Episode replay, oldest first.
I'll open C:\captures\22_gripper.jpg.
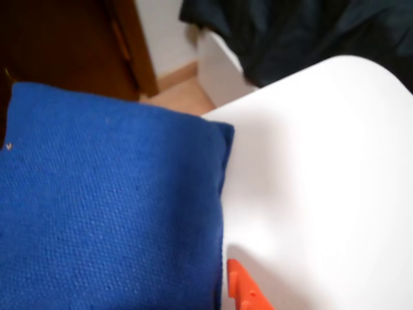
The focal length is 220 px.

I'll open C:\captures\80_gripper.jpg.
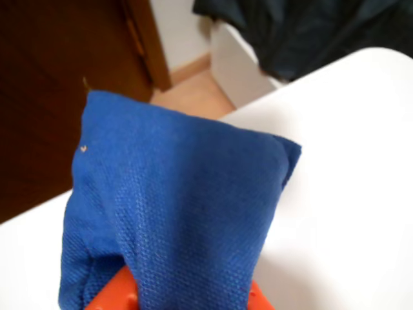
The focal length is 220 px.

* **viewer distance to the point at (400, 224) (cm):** 9
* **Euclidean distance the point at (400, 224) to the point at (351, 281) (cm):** 3
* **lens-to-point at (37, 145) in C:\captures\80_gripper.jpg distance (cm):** 45
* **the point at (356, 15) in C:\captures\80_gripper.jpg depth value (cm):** 27
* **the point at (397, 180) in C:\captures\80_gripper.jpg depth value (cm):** 10
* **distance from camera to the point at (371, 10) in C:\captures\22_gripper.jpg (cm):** 25
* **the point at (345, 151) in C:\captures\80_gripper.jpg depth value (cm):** 10
